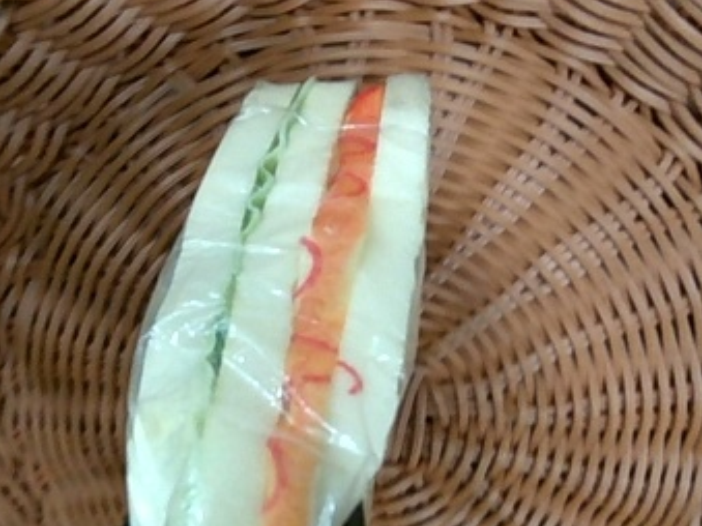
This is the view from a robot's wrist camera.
[request] how much deeper in the frame is the point at column 667, row 475 than the point at column 353, row 119
Use centimeters. Tell me briefly.
[reply] Looks like 4.9 centimetres.
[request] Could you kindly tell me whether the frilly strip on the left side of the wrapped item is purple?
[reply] No, the frilly strip on the left side is green.
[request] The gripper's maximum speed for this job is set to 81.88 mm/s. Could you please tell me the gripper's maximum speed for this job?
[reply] The gripper's maximum speed is set to 81.88 mm/s.
[request] What depth would a depth sensor at the camera report for the basket at column 638, row 183? Use centimeters. Answer in a sentence.
[reply] Its depth is about 21.9 centimetres.
[request] So how far away from us is the point at column 464, row 75 in this picture? Use centimeters. Answer in a sentence.
[reply] The depth is 21.5 centimetres.
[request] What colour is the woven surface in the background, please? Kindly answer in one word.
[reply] Brown
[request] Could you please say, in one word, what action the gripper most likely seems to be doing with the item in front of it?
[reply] Grasping
